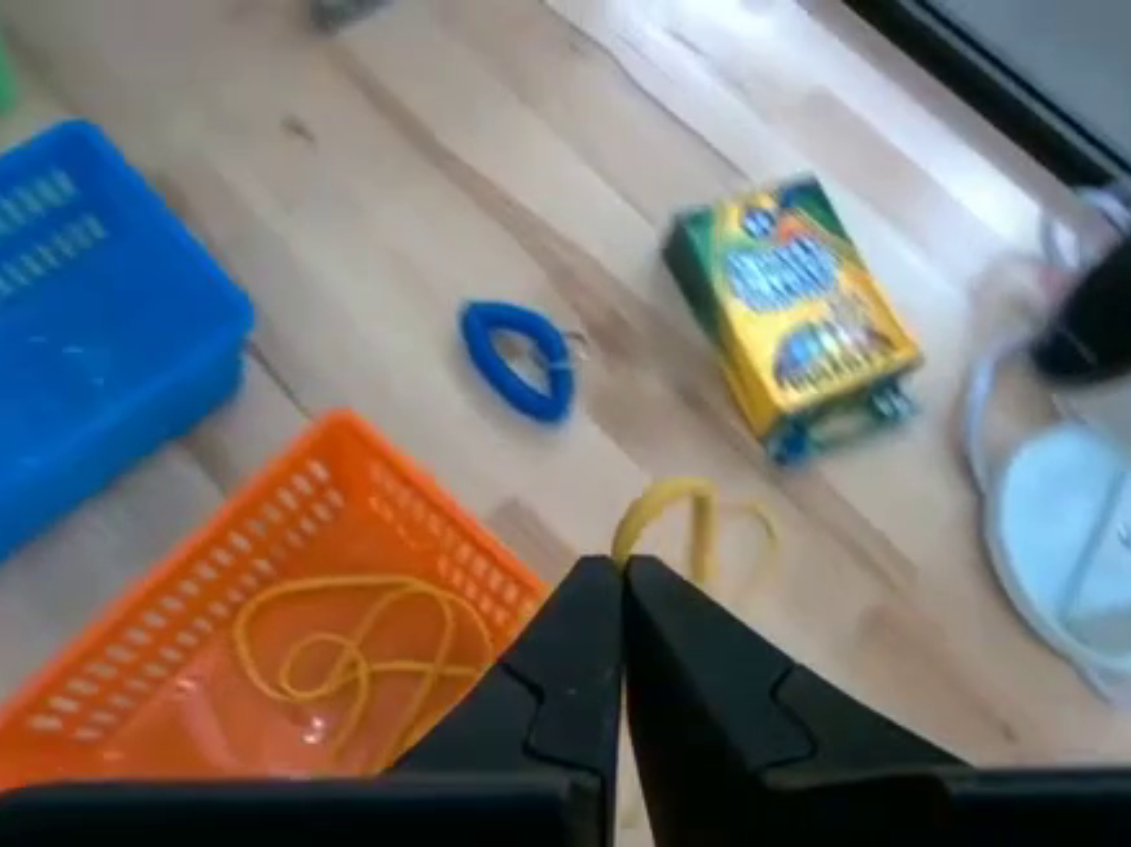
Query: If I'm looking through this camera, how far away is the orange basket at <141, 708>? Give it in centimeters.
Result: 29.0
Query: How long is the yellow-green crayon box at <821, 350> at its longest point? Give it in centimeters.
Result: 11.5
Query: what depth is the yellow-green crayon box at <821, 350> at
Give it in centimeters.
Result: 34.5
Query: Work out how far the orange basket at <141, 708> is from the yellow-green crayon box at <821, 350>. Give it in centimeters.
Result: 29.0
